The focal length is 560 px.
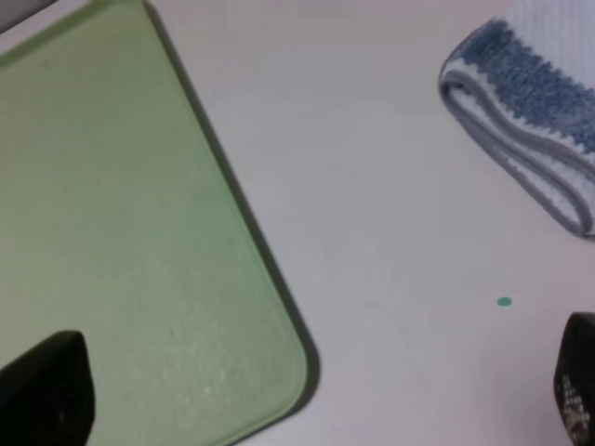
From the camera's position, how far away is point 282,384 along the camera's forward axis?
1.253 ft

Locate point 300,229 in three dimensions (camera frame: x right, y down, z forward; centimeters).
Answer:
(0.4, 0.6, 40.7)

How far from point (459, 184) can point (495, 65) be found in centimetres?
8.1

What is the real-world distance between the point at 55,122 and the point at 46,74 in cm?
4.8

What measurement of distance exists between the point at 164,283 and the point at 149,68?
0.181 m

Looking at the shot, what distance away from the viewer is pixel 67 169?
1.524 feet

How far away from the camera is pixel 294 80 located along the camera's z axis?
43.7 cm

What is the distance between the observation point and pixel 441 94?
39.6 cm

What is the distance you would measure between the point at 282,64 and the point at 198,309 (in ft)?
0.651

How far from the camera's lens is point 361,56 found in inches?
16.86

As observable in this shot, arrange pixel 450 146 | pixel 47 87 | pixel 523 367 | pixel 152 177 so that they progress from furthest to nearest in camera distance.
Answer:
pixel 47 87 > pixel 152 177 > pixel 450 146 > pixel 523 367

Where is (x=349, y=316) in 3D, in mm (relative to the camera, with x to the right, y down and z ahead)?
(36, 65, 385)

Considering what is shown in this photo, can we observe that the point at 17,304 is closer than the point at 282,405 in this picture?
No

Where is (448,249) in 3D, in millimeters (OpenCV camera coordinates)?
(102, 19, 380)

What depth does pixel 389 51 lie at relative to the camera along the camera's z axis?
1.390 ft

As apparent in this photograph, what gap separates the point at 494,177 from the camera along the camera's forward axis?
38.4cm

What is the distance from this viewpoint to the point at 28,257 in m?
0.453

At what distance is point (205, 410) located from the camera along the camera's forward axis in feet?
1.280

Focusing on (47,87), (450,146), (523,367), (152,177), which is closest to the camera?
(523,367)

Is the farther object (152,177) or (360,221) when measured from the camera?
(152,177)

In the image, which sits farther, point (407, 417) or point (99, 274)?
point (99, 274)

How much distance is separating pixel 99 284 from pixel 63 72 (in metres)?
0.192

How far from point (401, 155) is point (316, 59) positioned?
0.104 m
